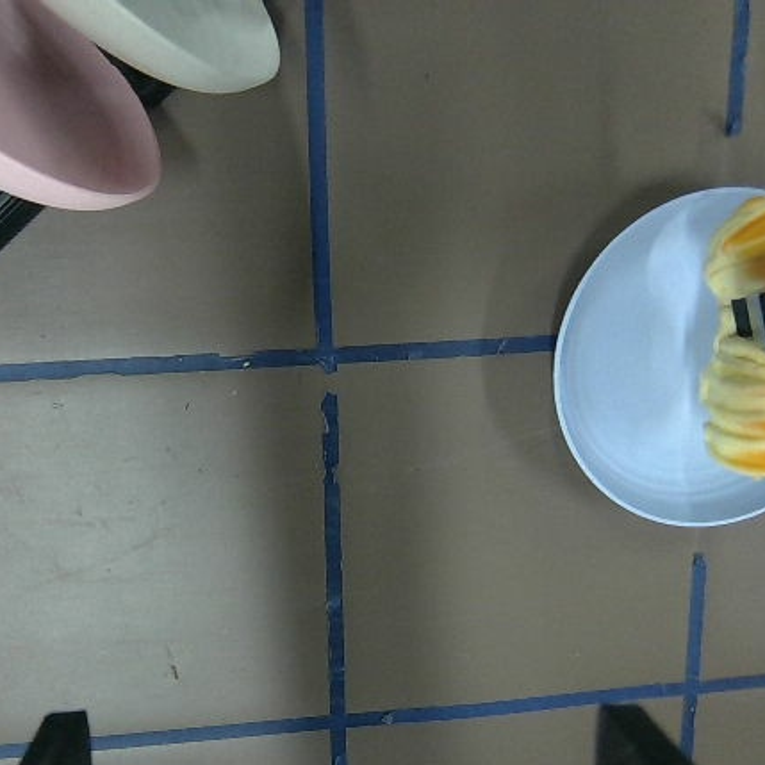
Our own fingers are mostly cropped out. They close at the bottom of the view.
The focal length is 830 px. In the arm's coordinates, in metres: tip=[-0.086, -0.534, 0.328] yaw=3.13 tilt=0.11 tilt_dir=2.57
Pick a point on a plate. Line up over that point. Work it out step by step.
Plate: at (642, 320)
Spot straight below the gripper: (243, 431)
Offset right in the picture ≈ 0.242 m
Offset up in the picture ≈ 0.061 m
Picture right, in the arm's axes = (cos(yaw), sin(yaw)) = (cos(3.13), sin(3.13)) = (-1.000, 0.012)
Picture up, in the arm's axes = (-sin(yaw), cos(yaw)) = (-0.012, -1.000)
Move = offset right · picture right + offset up · picture up = 0.242 · (-1.000, 0.012) + 0.061 · (-0.012, -1.000) = (-0.243, -0.058) m
Target = tip + move = (-0.086, -0.534) + (-0.243, -0.058) = (-0.329, -0.592) m
Length of the move = √((-0.243)² + (-0.058)²) = 0.250 m
Lined up already (within 0.02 m)? 0.250 ≥ 0.02, so no
